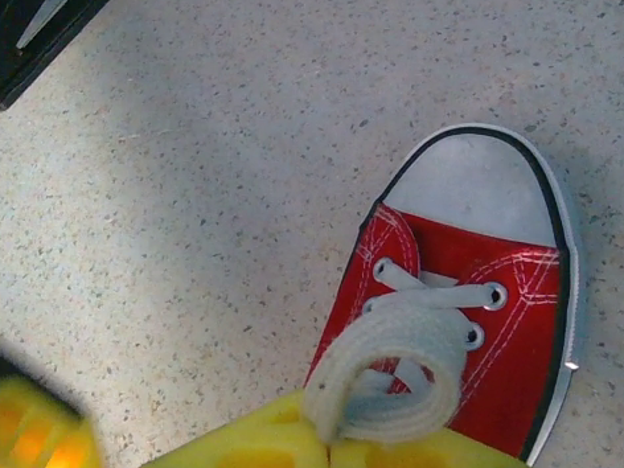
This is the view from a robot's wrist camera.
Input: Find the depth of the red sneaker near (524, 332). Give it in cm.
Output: 16.5
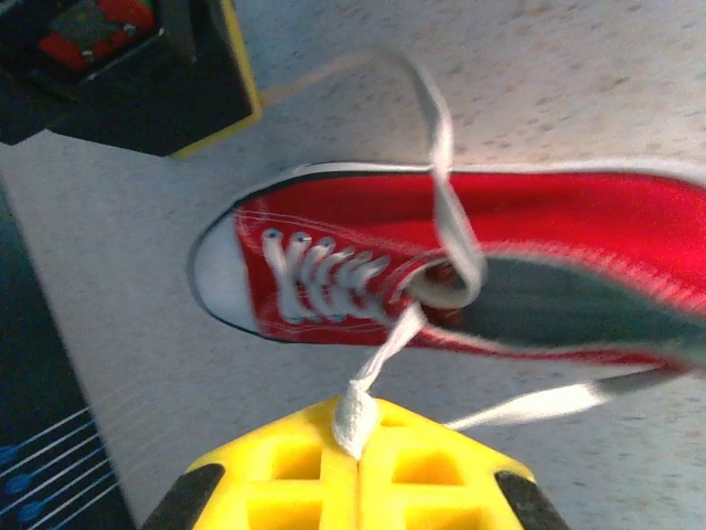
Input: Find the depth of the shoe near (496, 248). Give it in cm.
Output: 15.1
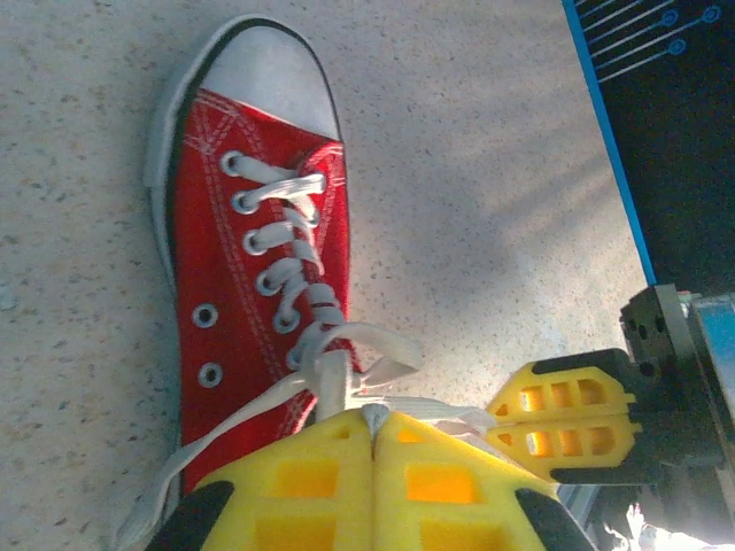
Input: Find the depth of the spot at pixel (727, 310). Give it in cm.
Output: 13.0
